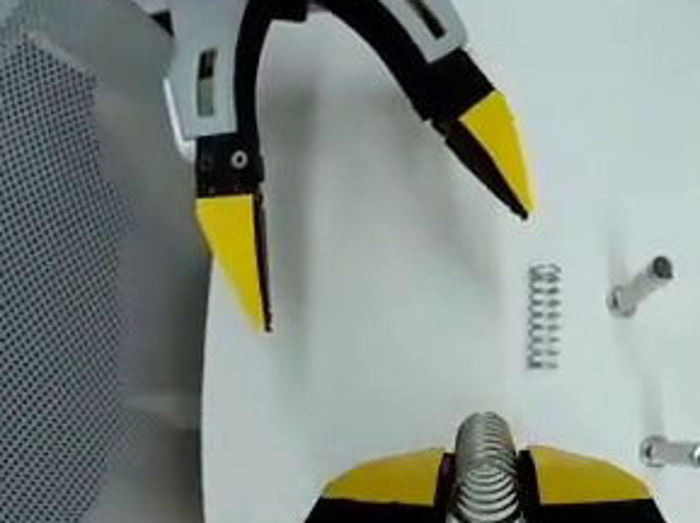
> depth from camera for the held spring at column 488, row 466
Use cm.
11.1 centimeters.
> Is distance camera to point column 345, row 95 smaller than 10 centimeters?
No.
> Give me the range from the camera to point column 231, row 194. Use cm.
17.2 centimeters.
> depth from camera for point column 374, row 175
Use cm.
28.3 centimeters.
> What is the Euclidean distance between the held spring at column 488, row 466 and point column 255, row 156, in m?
0.127 meters.
